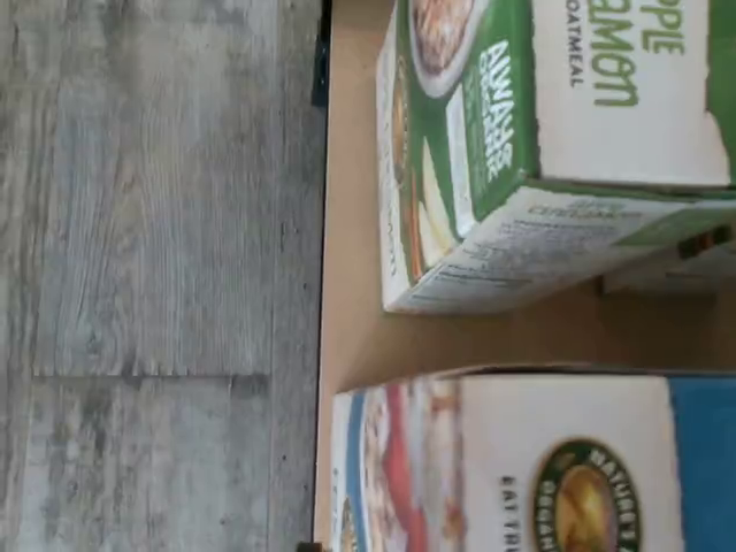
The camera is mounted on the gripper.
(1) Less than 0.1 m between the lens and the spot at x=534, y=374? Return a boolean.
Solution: False
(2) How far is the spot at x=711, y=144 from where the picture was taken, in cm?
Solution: About 14.7 cm.
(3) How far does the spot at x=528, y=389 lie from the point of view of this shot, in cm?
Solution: About 12.9 cm.
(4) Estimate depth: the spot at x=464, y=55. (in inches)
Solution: About 6.9 in.
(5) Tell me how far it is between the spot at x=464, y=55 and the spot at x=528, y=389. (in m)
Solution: About 0.090 m.
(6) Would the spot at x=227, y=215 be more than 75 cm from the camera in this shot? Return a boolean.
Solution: False
